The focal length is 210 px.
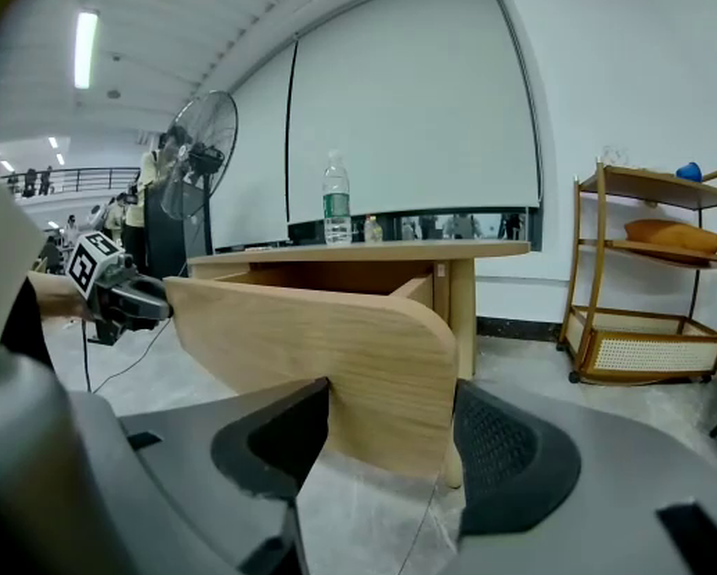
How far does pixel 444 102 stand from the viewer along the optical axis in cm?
87.6

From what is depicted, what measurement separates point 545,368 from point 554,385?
10.3 cm

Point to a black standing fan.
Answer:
(205, 138)

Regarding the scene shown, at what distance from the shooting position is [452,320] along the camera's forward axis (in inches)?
10.30

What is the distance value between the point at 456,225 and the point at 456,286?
1.025 m

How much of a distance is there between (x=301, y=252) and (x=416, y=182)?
1.044 metres

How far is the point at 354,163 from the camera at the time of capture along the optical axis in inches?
49.83

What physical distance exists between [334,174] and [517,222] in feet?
3.329

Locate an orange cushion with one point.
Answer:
[670, 231]

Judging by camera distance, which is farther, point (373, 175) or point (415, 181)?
point (373, 175)

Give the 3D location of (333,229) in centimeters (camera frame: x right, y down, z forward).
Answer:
(-6.0, -13.5, 48.9)

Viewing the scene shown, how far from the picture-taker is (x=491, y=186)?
86.9 cm

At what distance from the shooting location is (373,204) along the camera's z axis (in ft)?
4.118

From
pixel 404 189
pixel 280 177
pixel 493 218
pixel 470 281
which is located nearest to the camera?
pixel 470 281

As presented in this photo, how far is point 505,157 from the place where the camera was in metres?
0.793

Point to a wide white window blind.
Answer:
(407,109)

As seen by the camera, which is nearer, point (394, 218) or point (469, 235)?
point (469, 235)

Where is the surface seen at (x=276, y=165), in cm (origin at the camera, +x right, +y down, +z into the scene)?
(-74.1, -104.8, 167.2)

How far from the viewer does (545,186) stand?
2.250 feet

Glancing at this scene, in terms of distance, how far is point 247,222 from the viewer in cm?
206.2
